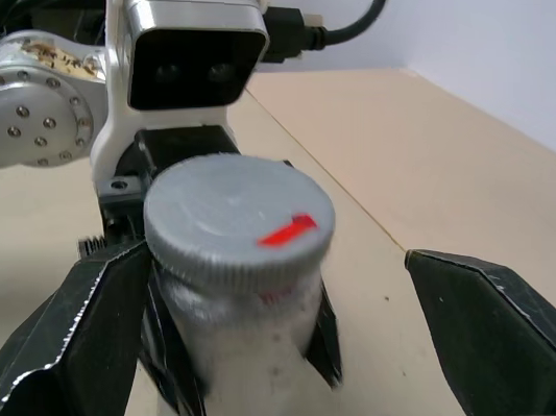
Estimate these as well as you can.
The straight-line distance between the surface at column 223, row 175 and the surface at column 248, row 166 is nine millimetres.
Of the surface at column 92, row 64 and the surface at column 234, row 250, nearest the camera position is the surface at column 234, row 250.
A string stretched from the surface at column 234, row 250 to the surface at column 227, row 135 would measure eighty millimetres.
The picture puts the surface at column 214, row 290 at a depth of eighty-seven millimetres.
